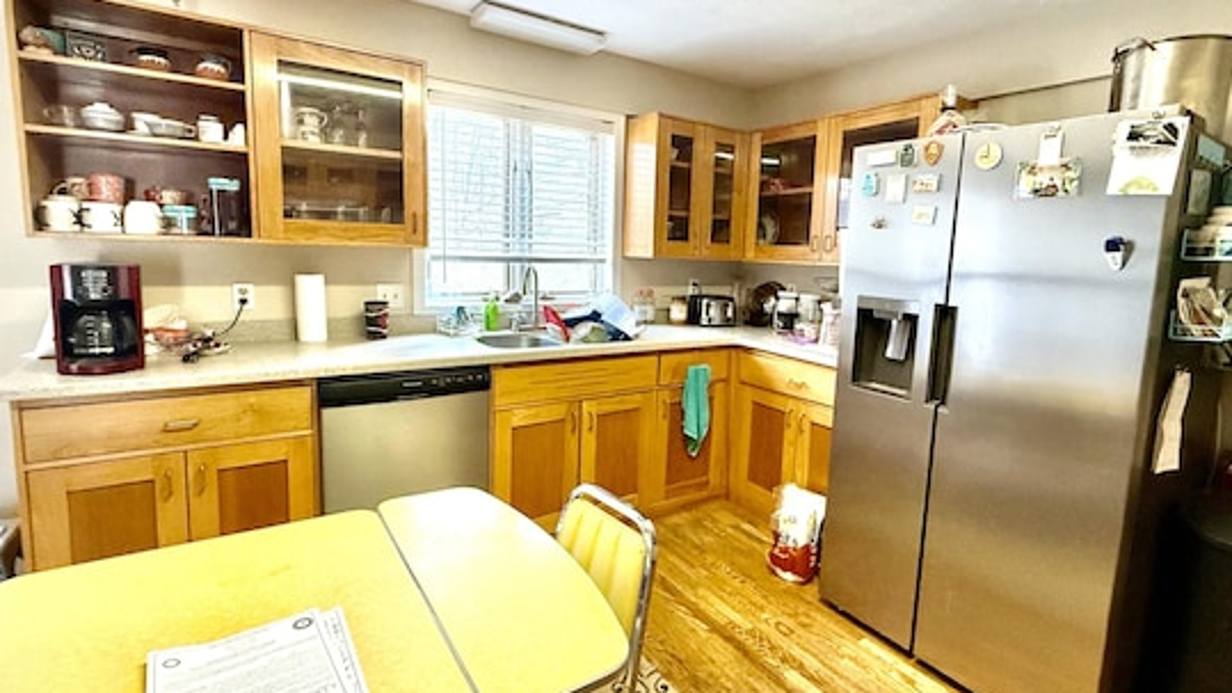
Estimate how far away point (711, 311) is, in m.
3.64
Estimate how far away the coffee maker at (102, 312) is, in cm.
184.6
